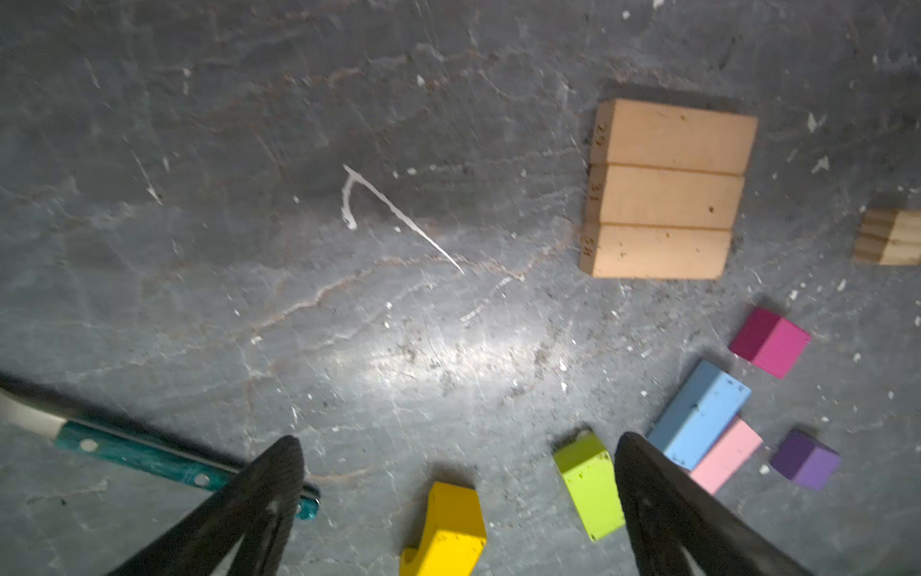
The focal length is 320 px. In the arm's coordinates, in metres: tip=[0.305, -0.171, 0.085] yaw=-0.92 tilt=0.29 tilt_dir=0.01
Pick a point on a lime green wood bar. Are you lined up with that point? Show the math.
Lime green wood bar: pixel (583, 461)
Where the gripper would land: (430, 342)
Gap right in the image ≈ 0.085 m
Gap up in the image ≈ -0.073 m
Image right, in the arm's axes = (cos(yaw), sin(yaw)) = (cos(-0.92), sin(-0.92)) = (0.606, -0.796)
Image up, in the arm's axes = (-sin(yaw), cos(yaw)) = (0.796, 0.606)
Move = gap right × image right + gap up × image up = 0.085 × (0.606, -0.796) + (-0.073) × (0.796, 0.606) = (-0.007, -0.112) m
New position = tip + move = (0.305, -0.171) + (-0.007, -0.112) = (0.298, -0.283) m
Distance to move = √((-0.007)² + (-0.112)²) = 0.112 m
Lined up (within 0.02 m)? 0.112 ≥ 0.02, so no
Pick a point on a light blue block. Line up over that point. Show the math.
Light blue block: pixel (698, 414)
Where the gripper would land: (430, 342)
Gap right in the image ≈ 0.157 m
Gap up in the image ≈ -0.052 m
Image right, in the arm's axes = (cos(yaw), sin(yaw)) = (cos(-0.92), sin(-0.92)) = (0.606, -0.796)
Image up, in the arm's axes = (-sin(yaw), cos(yaw)) = (0.796, 0.606)
Move = gap right × image right + gap up × image up = 0.157 × (0.606, -0.796) + (-0.052) × (0.796, 0.606) = (0.054, -0.156) m
New position = tip + move = (0.305, -0.171) + (0.054, -0.156) = (0.359, -0.327) m
Distance to move = √(0.054² + (-0.156)²) = 0.165 m
Lined up to begin with (within 0.02 m)? 0.165 ≥ 0.02, so no
